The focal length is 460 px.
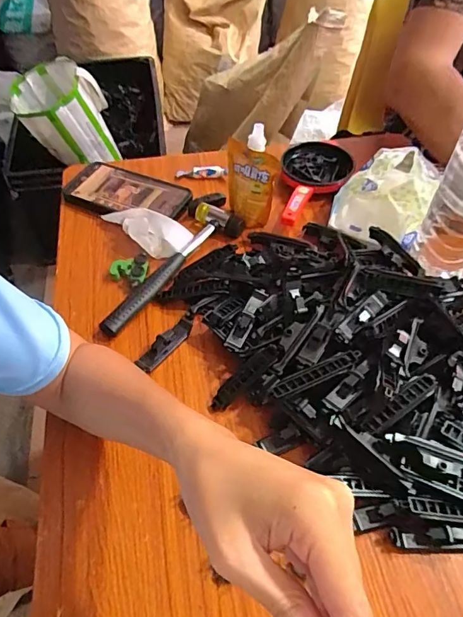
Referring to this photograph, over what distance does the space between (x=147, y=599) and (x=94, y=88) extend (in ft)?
3.85

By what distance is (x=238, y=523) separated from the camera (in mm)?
184

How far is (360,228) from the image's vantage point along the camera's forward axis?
22.16 inches

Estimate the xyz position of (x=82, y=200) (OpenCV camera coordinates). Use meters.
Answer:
(-0.196, -0.139, 0.605)

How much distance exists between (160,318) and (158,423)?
25.9cm

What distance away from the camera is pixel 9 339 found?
0.30 metres

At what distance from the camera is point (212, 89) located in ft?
4.88

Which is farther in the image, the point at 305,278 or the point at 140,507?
the point at 305,278

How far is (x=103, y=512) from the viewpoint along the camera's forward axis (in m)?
0.36

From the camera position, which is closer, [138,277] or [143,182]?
[138,277]

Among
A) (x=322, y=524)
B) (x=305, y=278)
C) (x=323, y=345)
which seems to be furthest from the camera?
(x=305, y=278)

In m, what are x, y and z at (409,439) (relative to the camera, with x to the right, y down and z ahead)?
(0.137, 0.103, 0.363)

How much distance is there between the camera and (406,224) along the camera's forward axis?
546mm

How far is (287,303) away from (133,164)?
35.4 cm

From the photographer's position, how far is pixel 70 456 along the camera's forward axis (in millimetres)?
386

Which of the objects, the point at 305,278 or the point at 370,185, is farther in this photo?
the point at 370,185

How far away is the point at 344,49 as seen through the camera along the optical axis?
1.82 m

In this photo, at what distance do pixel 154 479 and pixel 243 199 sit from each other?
352 mm

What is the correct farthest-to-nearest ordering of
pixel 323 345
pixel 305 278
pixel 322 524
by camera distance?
pixel 305 278
pixel 323 345
pixel 322 524

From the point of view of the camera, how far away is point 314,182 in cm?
63.4

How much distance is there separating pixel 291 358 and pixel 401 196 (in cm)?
25.1

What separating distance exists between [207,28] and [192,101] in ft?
0.80

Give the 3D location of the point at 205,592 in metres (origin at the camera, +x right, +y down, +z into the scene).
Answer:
(-0.019, 0.211, 0.326)
